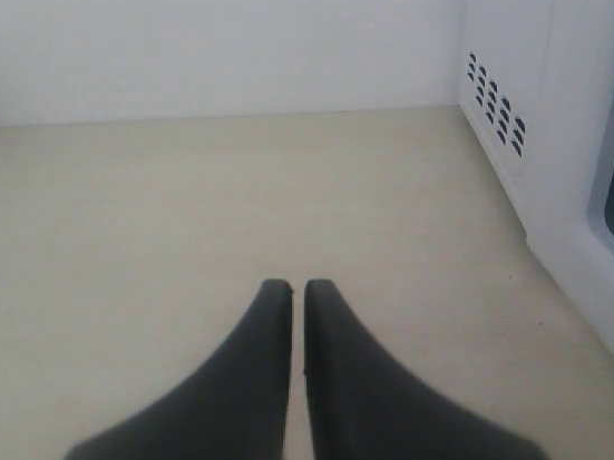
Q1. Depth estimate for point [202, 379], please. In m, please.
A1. The camera is 0.08 m from point [202, 379].

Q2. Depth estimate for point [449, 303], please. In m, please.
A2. The camera is 0.39 m from point [449, 303].

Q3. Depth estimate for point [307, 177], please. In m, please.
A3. The camera is 0.54 m from point [307, 177].

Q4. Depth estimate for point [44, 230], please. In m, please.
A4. The camera is 0.49 m from point [44, 230].

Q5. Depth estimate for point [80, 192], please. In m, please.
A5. The camera is 0.54 m from point [80, 192].

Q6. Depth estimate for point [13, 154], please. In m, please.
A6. The camera is 0.62 m from point [13, 154].

